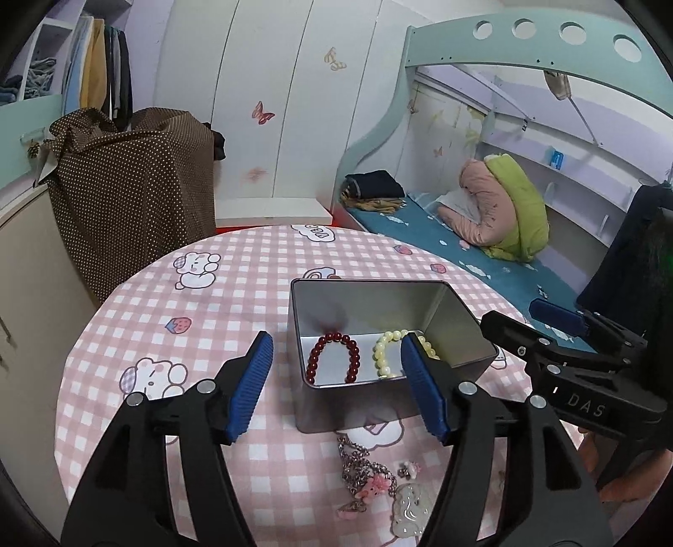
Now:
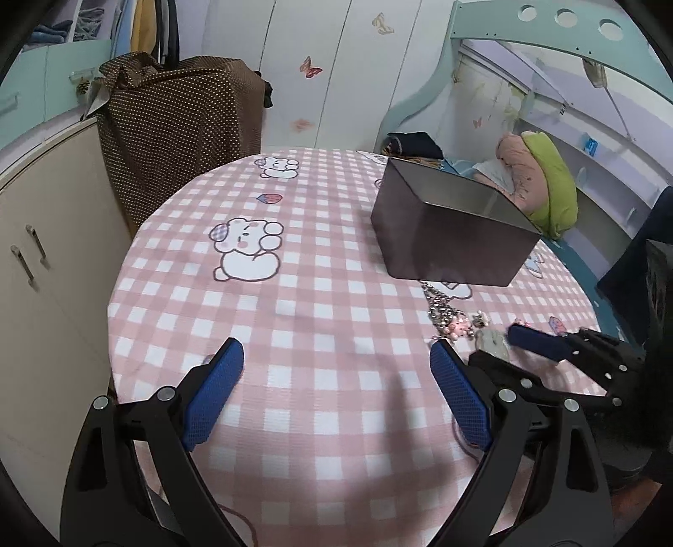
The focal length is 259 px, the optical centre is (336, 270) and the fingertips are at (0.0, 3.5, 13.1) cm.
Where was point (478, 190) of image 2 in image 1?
[422, 289]
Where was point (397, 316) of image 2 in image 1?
[302, 483]
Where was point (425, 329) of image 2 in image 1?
[335, 494]
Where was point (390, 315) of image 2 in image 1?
[294, 483]
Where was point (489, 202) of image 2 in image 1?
[433, 303]
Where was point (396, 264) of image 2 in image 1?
[304, 419]
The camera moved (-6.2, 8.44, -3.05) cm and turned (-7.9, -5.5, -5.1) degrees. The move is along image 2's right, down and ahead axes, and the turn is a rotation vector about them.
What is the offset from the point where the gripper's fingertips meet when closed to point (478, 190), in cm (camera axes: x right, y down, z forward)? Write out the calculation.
Same point in image 1: (422, 289)
Lens distortion: too large to triangulate
Estimated depth ≈ 24.8 cm
Right of the camera ≈ 15.9 cm
Down from the camera ≈ -9.0 cm
From the fingertips = (right, down, depth) − fingertips = (15.9, -9.0, 24.8) − (0.0, 3.5, 13.1) = (15.9, -12.5, 11.7) cm
Between the fingers? no
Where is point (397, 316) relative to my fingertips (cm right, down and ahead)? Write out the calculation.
Same point in image 1: (302, 483)
Lens distortion: too large to triangulate
Estimated depth ≈ 17.1 cm
Right of the camera = (x − centre x) × depth ÷ focal length = (397 − 336) × 17.1 ÷ 259 = 4.0 cm
Down from the camera = (y − centre y) × depth ÷ focal length = (316 − 270) × 17.1 ÷ 259 = 3.0 cm
From the fingertips = (right, down, depth) − fingertips = (4.0, 3.0, 17.1) − (0.0, 3.5, 13.1) = (4.0, -0.5, 4.0) cm
Between the fingers? no
